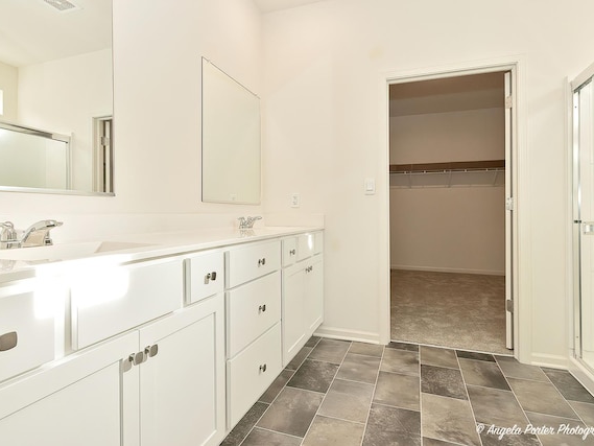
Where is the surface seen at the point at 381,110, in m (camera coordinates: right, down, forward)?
(0.64, -0.85, 2.51)

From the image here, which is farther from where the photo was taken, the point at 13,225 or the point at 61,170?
the point at 61,170

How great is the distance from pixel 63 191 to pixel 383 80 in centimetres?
220

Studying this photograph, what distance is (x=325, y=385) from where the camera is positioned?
6.18 feet

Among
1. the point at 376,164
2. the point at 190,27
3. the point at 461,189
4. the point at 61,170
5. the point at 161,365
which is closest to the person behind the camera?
the point at 161,365

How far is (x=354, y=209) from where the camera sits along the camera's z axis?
2596 millimetres

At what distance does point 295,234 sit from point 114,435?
4.55 feet

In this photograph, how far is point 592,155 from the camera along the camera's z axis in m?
1.98

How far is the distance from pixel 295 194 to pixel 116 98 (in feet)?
5.07

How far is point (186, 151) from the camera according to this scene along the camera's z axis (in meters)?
1.90

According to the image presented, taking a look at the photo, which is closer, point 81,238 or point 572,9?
point 81,238

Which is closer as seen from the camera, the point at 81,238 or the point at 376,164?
the point at 81,238

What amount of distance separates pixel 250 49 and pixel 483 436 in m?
2.86

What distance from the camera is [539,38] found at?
7.13 feet

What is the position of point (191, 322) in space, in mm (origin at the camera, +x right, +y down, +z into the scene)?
(-359, 338, 1126)

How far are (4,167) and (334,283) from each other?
6.98 ft

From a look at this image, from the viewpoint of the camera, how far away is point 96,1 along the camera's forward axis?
1369 mm

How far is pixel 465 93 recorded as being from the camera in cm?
432

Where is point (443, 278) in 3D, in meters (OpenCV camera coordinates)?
(2.11, 0.80, 4.81)

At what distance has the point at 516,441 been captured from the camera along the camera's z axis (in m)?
1.42

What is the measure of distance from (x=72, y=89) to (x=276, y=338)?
146 cm

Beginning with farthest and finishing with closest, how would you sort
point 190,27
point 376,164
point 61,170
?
point 376,164, point 190,27, point 61,170

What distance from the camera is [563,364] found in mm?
2129
